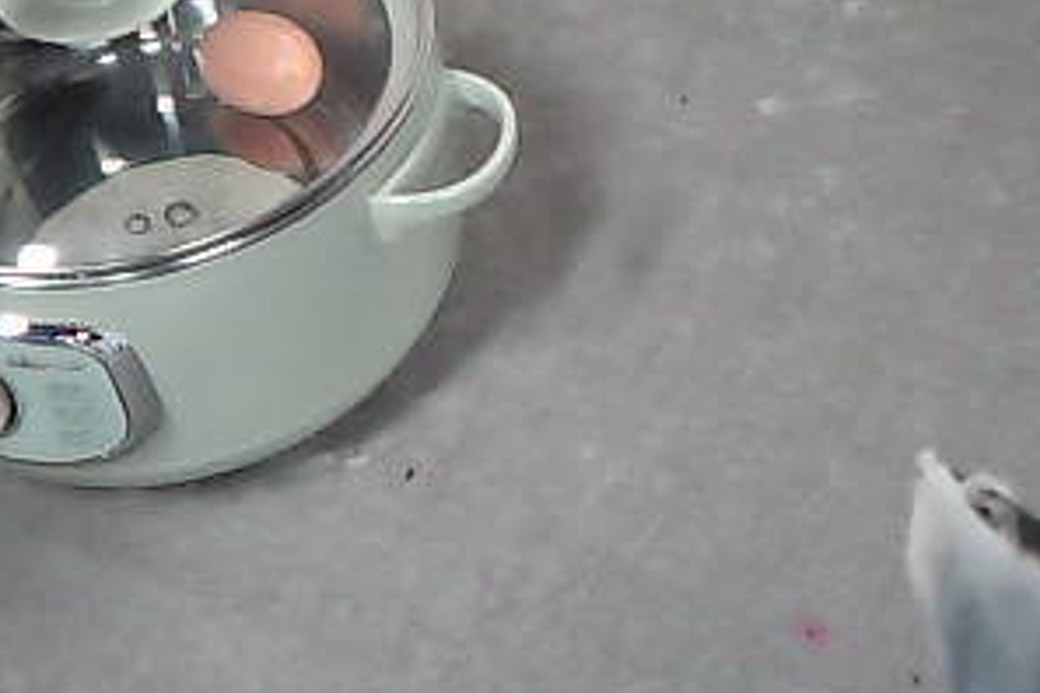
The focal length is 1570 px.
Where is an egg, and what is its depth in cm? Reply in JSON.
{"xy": [264, 57], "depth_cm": 65.7}
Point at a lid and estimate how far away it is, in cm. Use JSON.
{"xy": [113, 103], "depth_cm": 68.2}
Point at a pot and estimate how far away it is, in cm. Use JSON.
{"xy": [138, 180], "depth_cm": 69.4}
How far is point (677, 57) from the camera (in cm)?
74.6
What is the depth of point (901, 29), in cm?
75.1
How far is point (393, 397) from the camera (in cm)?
62.3
